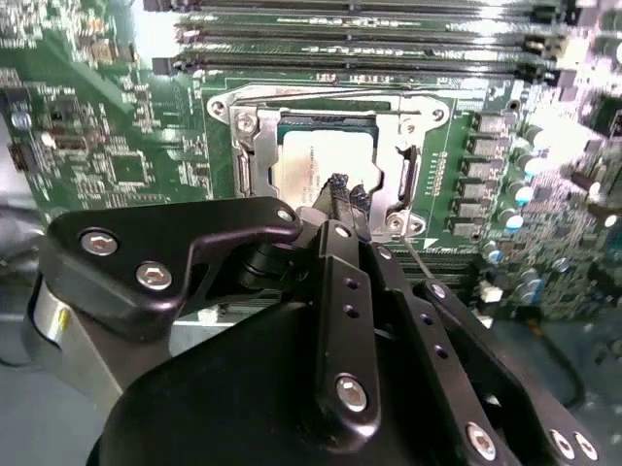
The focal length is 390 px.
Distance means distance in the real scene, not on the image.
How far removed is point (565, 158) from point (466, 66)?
6.7 centimetres

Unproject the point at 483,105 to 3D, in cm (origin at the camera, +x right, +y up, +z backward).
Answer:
(7.4, 5.3, -16.3)

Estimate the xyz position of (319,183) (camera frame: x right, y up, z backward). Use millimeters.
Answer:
(4, 21, -174)

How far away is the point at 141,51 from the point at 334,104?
81 millimetres

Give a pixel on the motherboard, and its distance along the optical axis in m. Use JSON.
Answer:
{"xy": [118, 146], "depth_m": 0.174}

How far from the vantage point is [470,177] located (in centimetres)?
17.9

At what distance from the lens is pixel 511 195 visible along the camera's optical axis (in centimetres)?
17.9

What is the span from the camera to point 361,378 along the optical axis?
0.066m

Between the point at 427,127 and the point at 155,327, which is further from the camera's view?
the point at 427,127

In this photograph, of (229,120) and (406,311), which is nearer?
(406,311)

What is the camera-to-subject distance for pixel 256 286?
108 millimetres

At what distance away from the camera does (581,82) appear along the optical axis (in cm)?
15.8

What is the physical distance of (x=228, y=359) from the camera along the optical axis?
0.219 feet

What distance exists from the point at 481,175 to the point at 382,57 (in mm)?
68

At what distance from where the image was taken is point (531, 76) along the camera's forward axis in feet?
0.486

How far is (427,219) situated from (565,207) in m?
0.067

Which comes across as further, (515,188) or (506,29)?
(515,188)

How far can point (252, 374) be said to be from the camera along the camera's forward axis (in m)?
0.066
